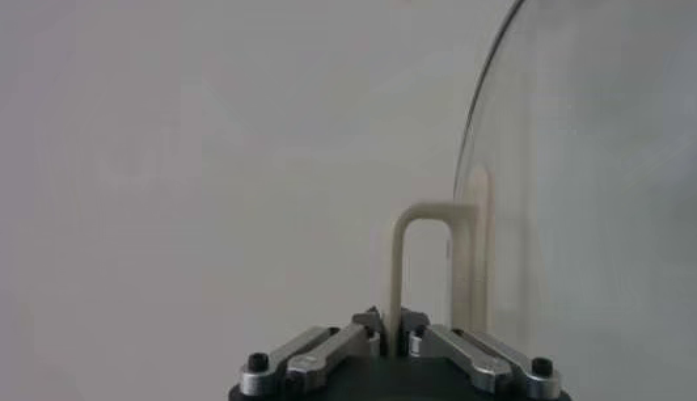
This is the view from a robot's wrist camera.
Q1. From this vantage point, how far off is the spot at column 524, row 164? Give it in inches. No need to be exact.
A1. approximately 23 in

Q2. Find the distance between the spot at column 414, row 303 and the spot at column 579, row 368. Give it in inches. No need to be exact.
A2. approximately 9 in

Q3. Could you estimate how far the spot at column 579, row 368 is from the camera? Give it in inches. No need to be exact.
A3. approximately 17 in

Q4. Camera distance of the spot at column 21, row 138? Give it in inches. No need to be exact.
A4. approximately 25 in

Q5. Say the depth of the spot at column 226, row 303. Give it in inches. No need to be exact.
A5. approximately 25 in

